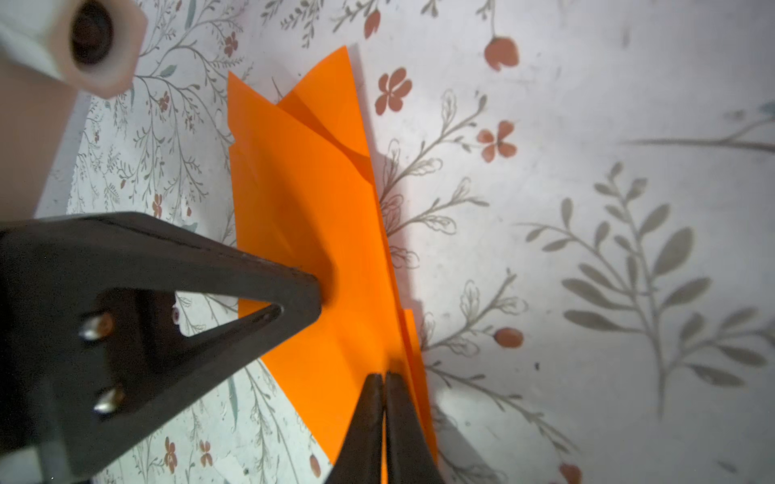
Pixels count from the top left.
Gripper aimed at the orange paper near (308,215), within 2.5 centimetres? (Y/N) -> N
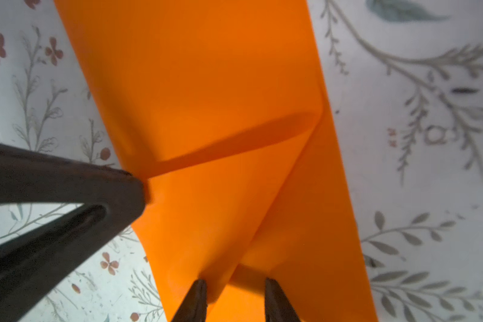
Gripper aimed at the thin bright orange paper sheet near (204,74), within 4 centimetres? (Y/N) -> N
